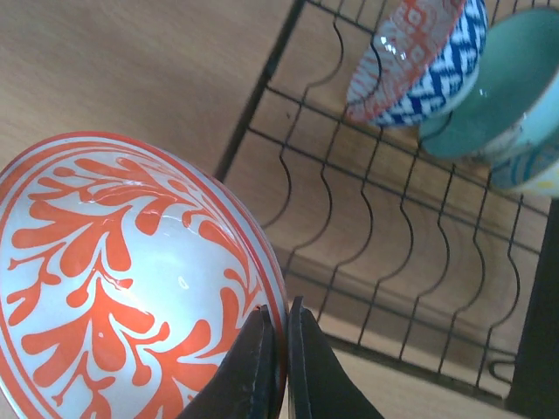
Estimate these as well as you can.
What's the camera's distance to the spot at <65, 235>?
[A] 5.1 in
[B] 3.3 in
A
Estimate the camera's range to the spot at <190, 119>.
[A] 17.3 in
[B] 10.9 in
B
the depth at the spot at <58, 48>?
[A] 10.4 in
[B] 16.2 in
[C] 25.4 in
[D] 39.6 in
A
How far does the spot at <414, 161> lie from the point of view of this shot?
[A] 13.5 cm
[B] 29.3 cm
B
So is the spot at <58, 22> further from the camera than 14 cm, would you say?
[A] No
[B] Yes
B
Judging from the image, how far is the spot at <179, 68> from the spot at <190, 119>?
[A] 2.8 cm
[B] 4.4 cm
B
